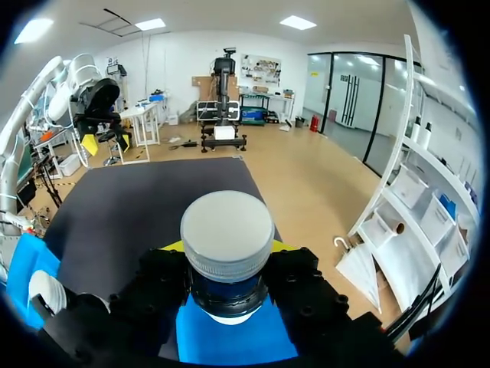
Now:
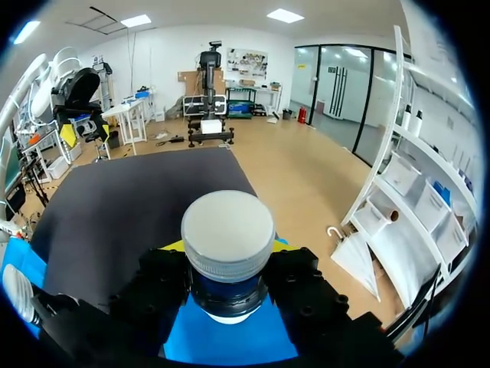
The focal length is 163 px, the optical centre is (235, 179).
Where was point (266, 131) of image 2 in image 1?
[278, 138]
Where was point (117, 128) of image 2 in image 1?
[130, 129]
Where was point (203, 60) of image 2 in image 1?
[217, 66]
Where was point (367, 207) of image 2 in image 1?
[374, 219]
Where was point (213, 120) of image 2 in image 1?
[226, 126]
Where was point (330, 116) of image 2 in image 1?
[342, 124]
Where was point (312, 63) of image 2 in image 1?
[325, 71]
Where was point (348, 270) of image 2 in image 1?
[352, 280]
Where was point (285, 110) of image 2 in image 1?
[297, 118]
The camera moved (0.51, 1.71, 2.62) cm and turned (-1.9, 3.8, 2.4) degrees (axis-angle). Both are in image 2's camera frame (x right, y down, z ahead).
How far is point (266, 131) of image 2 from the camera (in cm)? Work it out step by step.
Same point in image 1: (278, 138)
Lens distortion: small
With the camera's turn undone = (278, 138) rotated by (1.9, -3.8, -2.4) degrees = (265, 131)
Shift in x = 265 − 266 = -1 px, too small to triangulate
Estimated depth ≈ 303.8 cm
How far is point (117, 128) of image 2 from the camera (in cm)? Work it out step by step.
Same point in image 1: (130, 129)
Lens distortion: too large to triangulate
Estimated depth ≈ 296.4 cm
